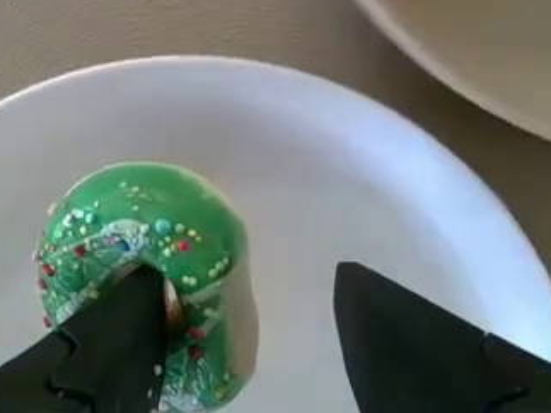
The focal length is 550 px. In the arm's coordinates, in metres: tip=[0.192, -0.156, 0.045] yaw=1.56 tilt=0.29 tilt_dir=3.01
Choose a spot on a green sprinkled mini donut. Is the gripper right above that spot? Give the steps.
Green sprinkled mini donut: at (147, 241)
Going straight down, the gripper lands at: (261, 291)
Gap right in the image ≈ -0.022 m
Gap up in the image ≈ 0.012 m
Image right, in the arm's axes = (cos(yaw), sin(yaw)) = (cos(1.56), sin(1.56)) = (0.011, 1.000)
Image up, in the arm's axes = (-sin(yaw), cos(yaw)) = (-1.000, 0.011)
Move = gap right × image right + gap up × image up = -0.022 × (0.011, 1.000) + 0.012 × (-1.000, 0.011) = (-0.012, -0.022) m
Goal = tip + move = (0.192, -0.156) + (-0.012, -0.022) = (0.180, -0.178) m
Distance to move = √((-0.012)² + (-0.022)²) = 0.025 m
Lined up (within 0.02 m)? 0.025 ≥ 0.02, so no
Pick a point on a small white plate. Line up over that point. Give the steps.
Small white plate: at (394, 173)
Going straight down, the gripper lands at: (261, 291)
Gap right in the image ≈ 0.037 m
Gap up in the image ≈ 0.023 m
Image right, in the arm's axes = (cos(yaw), sin(yaw)) = (cos(1.56), sin(1.56)) = (0.011, 1.000)
Image up, in the arm's axes = (-sin(yaw), cos(yaw)) = (-1.000, 0.011)
Move = gap right × image right + gap up × image up = 0.037 × (0.011, 1.000) + 0.023 × (-1.000, 0.011) = (-0.023, 0.037) m
Goal = tip + move = (0.192, -0.156) + (-0.023, 0.037) = (0.169, -0.119) m
Distance to move = √((-0.023)² + 0.037²) = 0.044 m
Already lined up (within 0.02 m)? 0.044 ≥ 0.02, so no
